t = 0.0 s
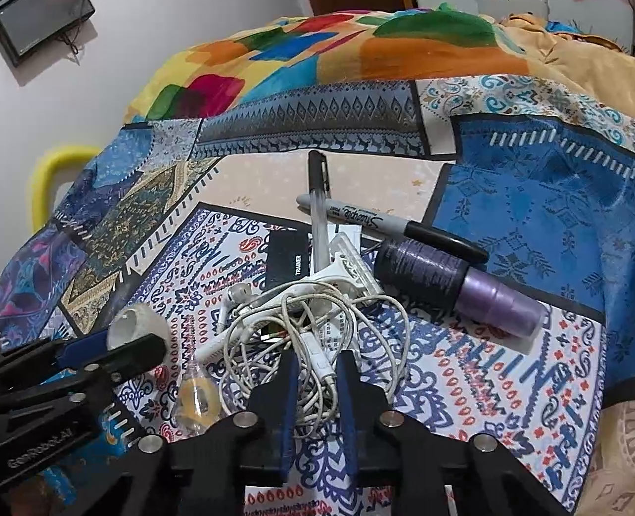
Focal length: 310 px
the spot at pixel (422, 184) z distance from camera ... 20.0 cm
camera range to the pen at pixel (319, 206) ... 18.8 cm
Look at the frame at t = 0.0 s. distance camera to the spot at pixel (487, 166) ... 23.7 cm
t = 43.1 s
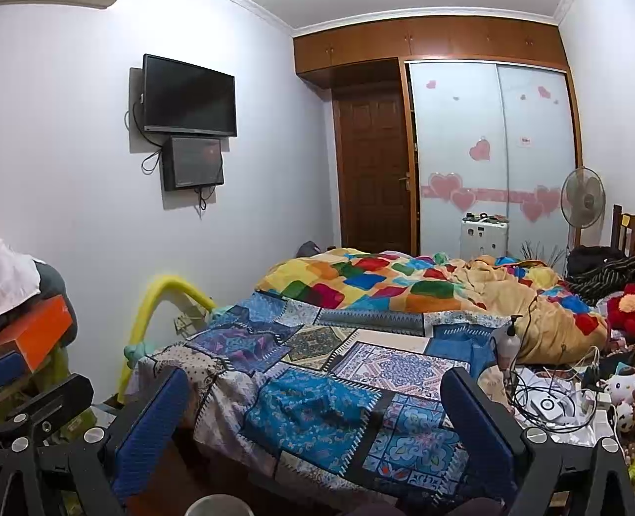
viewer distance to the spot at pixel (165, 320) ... 143.4 cm
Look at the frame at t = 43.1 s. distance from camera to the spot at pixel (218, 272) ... 183.1 cm
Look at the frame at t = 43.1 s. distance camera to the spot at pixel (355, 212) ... 336.6 cm
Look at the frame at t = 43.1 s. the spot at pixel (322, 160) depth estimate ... 320.6 cm
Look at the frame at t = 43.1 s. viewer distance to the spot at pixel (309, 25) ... 234.2 cm
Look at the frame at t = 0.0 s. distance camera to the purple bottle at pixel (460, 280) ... 12.8 cm
